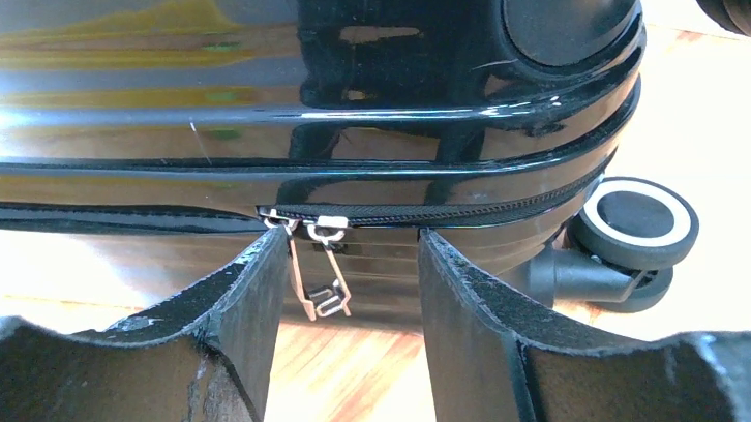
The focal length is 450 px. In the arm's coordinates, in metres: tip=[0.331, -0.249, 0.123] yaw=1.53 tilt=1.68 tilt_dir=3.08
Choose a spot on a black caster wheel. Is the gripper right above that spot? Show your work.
Black caster wheel: at (634, 225)
Where the gripper would land: (353, 239)
Gap right in the image ≈ 0.119 m
Gap up in the image ≈ 0.037 m
Image right, in the arm's axes = (cos(yaw), sin(yaw)) = (cos(1.53), sin(1.53)) = (0.041, 0.999)
Image up, in the arm's axes = (-sin(yaw), cos(yaw)) = (-0.999, 0.041)
Move = gap right * image right + gap up * image up = 0.119 * (0.041, 0.999) + 0.037 * (-0.999, 0.041) = (-0.032, 0.120) m
Goal = tip + move = (0.331, -0.249) + (-0.032, 0.120) = (0.299, -0.129) m
Length of the move = sqrt((-0.032)^2 + 0.120^2) = 0.124 m
Lined up (within 0.02 m)? 0.124 >= 0.02, so no
